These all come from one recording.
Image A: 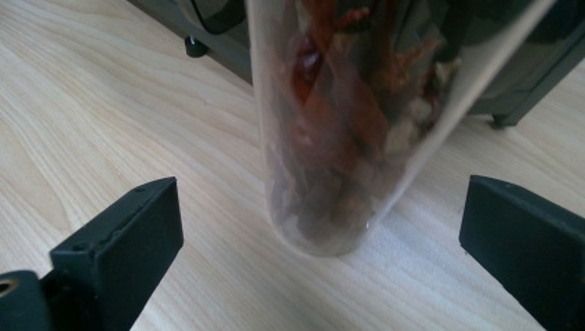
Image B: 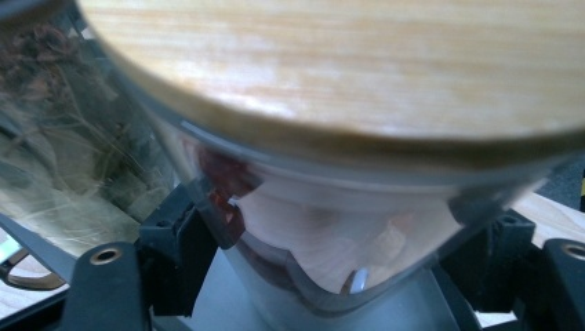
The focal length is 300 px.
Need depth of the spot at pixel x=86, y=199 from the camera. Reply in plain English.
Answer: The scene depth at the spot at pixel x=86, y=199 is 4.6 inches.
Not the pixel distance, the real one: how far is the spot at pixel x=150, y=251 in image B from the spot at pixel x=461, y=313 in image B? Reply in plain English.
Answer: The distance separating the spot at pixel x=150, y=251 in image B and the spot at pixel x=461, y=313 in image B is roughly 6.6 inches.
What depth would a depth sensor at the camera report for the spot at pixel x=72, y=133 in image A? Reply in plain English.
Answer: Looking through the camera, the spot at pixel x=72, y=133 in image A is about 7.7 inches away.
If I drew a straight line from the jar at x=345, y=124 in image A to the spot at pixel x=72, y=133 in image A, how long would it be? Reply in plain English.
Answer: The jar at x=345, y=124 in image A and the spot at pixel x=72, y=133 in image A sit about 7.7 inches from each other.
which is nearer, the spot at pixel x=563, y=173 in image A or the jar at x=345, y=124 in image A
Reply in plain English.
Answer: Of the jar at x=345, y=124 in image A and the spot at pixel x=563, y=173 in image A, the one nearer the lens is the jar at x=345, y=124 in image A.
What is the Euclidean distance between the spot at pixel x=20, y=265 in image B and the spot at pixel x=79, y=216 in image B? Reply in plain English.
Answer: From the spot at pixel x=20, y=265 in image B to the spot at pixel x=79, y=216 in image B it is 5.4 inches.
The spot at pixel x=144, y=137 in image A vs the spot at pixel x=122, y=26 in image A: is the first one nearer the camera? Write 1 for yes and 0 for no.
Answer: 1
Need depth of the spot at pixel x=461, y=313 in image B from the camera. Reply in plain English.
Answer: In camera coordinates, the spot at pixel x=461, y=313 in image B has a depth of 6.4 inches.
